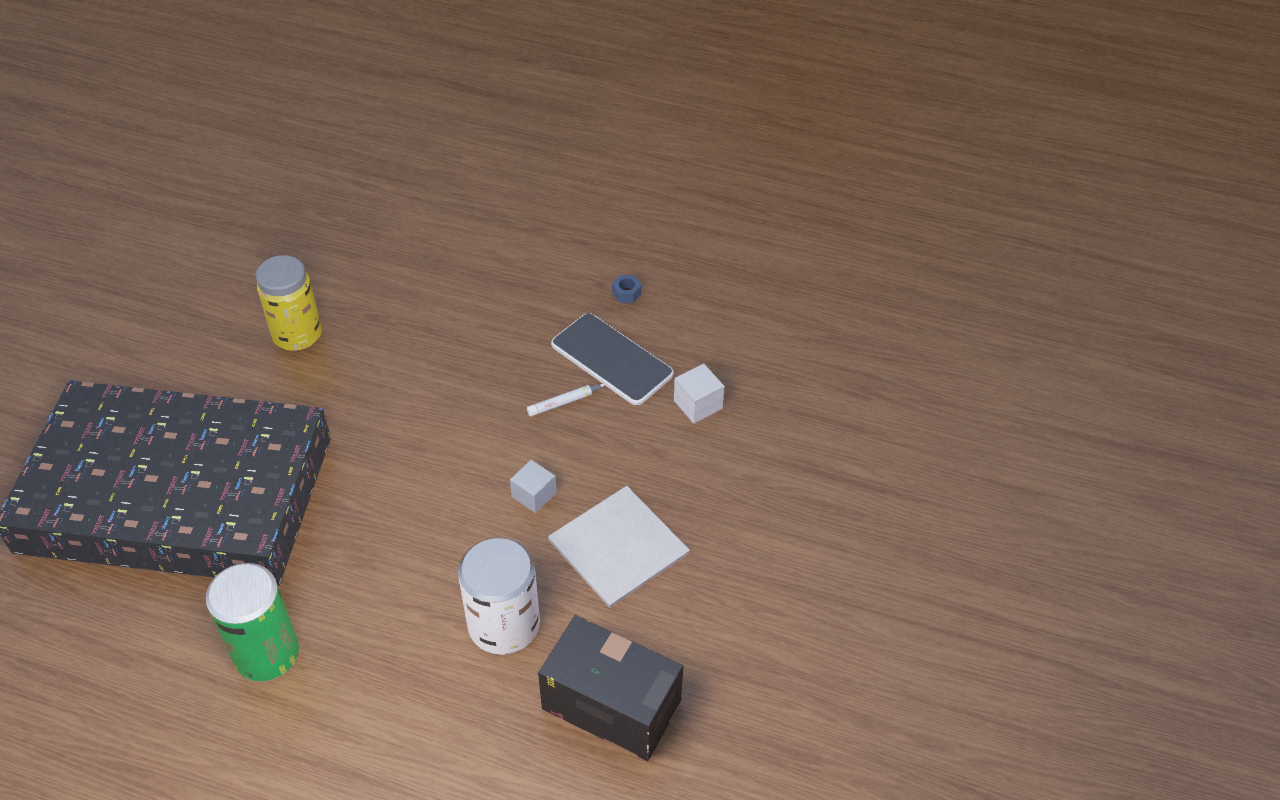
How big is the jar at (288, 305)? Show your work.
True size ≈ 11.6 cm
Edge pixels: (276, 256), (300, 349)
Apparent size = √((300 − 276)² + (349 − 256)²) = 96 px
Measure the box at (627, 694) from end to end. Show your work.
True size ≈ 13.1 cm
Edge pixels: (549, 656), (672, 717)
Apparent size = √((672 − 549)² + (717 − 656)²) = 137 px
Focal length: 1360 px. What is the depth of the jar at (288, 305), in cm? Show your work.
Depth = focal length × true size / apparent size = 1360 × 11.6 / 96 = 164.3 cm
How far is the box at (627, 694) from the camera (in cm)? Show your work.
Depth = focal length × true size / apparent size = 1360 × 13.1 / 137 = 130.0 cm
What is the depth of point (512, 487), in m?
1.48
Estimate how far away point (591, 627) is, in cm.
131.1
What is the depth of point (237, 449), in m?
1.47
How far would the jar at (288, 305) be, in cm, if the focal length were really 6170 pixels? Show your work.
Depth = focal length × true size / apparent size = 6170 × 11.6 / 96 = 745.5 cm
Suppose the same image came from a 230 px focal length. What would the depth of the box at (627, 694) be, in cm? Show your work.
Depth = focal length × true size / apparent size = 230 × 13.1 / 137 = 22.0 cm
